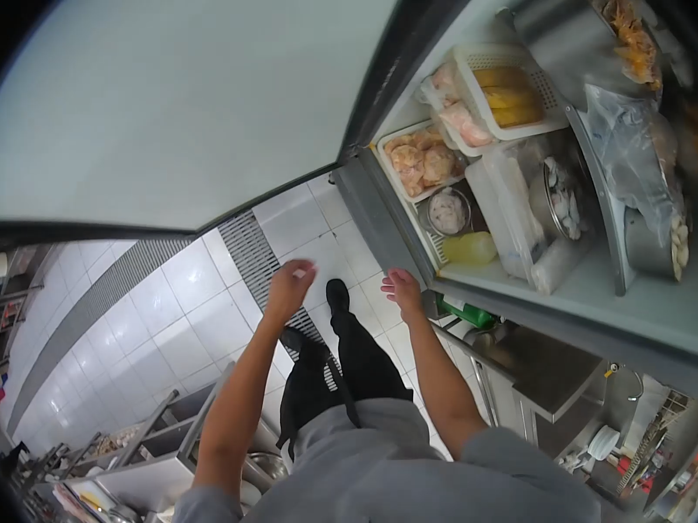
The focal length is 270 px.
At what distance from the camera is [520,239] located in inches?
14.79

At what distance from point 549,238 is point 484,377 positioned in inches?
31.65

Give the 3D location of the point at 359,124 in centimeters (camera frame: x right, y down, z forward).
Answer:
(1.8, -27.2, 48.1)

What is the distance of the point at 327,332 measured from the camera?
1.264 m

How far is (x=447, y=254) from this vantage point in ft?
2.520

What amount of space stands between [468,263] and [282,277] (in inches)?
18.81

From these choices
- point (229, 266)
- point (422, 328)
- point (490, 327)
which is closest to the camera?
point (422, 328)

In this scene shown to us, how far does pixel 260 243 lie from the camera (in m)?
1.253

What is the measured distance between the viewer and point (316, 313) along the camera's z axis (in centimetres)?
127.7

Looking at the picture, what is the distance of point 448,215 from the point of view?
68.5 cm

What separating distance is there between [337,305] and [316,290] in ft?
0.416

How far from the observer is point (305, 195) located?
4.151 feet

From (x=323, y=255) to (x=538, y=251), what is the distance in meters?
1.002

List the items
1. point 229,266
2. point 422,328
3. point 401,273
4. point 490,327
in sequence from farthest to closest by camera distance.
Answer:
1. point 229,266
2. point 490,327
3. point 401,273
4. point 422,328

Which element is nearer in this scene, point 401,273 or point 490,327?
point 401,273

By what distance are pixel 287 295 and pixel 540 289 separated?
43.6 centimetres

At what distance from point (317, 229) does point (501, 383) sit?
108.2 centimetres

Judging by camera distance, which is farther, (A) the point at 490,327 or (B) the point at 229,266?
(B) the point at 229,266

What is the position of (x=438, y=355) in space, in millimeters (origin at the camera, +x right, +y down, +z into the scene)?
(170, 178, 466)

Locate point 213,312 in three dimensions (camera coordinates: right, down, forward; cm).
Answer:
(-69.3, 24.8, 122.2)

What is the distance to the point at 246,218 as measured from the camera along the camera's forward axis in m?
1.247

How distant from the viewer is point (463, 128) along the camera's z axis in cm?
36.0

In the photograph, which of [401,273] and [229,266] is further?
[229,266]
